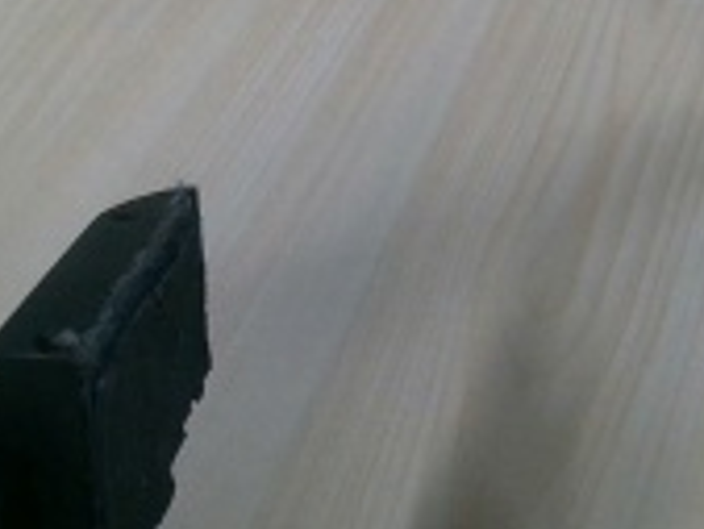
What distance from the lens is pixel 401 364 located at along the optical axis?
0.175 m

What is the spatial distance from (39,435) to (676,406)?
0.424 ft

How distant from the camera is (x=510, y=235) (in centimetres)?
19.1

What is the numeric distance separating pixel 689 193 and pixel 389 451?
8.9 centimetres

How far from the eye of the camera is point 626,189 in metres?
0.197

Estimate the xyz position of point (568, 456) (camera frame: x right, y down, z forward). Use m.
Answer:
(0.039, 0.034, 0.165)

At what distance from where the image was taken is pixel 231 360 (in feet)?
0.578

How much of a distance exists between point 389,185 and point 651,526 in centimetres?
8.7

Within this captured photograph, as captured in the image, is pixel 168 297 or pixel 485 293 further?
pixel 485 293

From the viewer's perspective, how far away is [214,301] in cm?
18.3

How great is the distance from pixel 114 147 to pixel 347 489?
0.095 m

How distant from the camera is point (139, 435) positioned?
0.268 ft

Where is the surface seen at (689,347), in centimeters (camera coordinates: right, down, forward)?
(6.6, 1.6, 17.6)

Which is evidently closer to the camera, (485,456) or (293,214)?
(485,456)

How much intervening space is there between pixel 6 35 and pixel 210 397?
116mm

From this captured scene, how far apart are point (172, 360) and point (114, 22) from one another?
0.161 m

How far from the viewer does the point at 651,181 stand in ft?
0.652

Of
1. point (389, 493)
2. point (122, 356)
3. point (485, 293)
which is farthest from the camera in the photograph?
point (485, 293)

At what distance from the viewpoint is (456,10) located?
23.0cm

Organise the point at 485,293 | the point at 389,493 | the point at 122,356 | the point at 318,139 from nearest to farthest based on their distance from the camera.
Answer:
the point at 122,356 < the point at 389,493 < the point at 485,293 < the point at 318,139

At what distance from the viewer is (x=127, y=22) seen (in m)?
0.229

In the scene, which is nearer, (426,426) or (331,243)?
(426,426)

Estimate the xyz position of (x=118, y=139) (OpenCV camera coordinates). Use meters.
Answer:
(-0.053, -0.029, 0.207)
